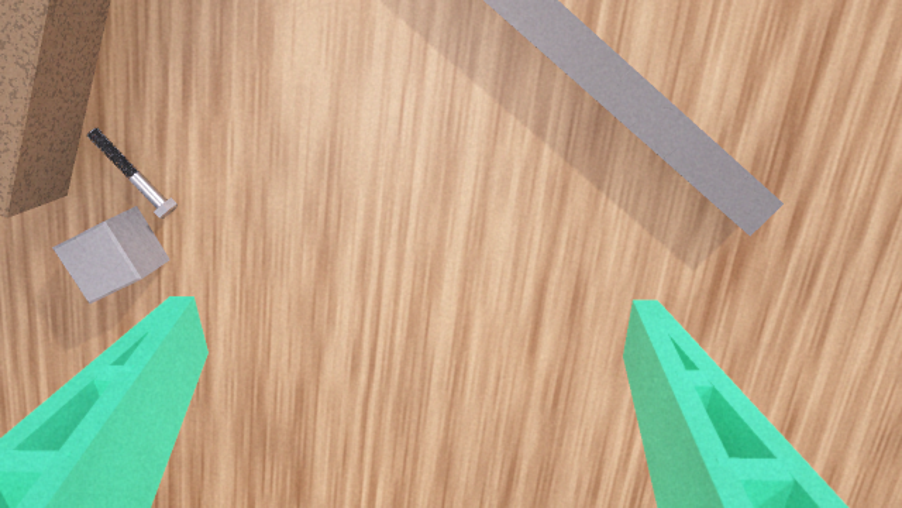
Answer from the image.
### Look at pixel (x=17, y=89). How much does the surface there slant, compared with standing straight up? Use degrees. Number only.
90

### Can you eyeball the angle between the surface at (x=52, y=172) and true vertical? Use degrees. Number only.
0

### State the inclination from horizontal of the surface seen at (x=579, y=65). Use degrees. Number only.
0

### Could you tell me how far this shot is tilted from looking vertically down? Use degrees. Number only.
19

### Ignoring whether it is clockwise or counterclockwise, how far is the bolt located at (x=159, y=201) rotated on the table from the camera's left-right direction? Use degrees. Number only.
49

